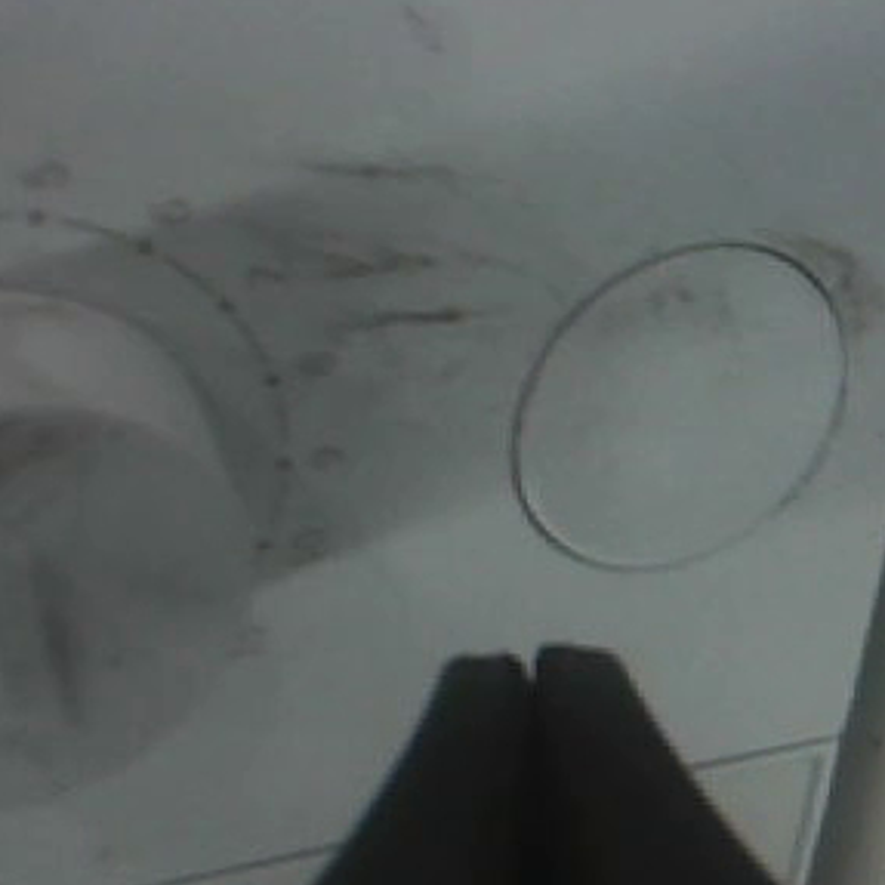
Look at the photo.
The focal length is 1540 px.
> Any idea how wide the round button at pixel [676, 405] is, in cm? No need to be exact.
roughly 3cm
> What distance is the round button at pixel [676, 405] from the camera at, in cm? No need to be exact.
Close to 15cm.
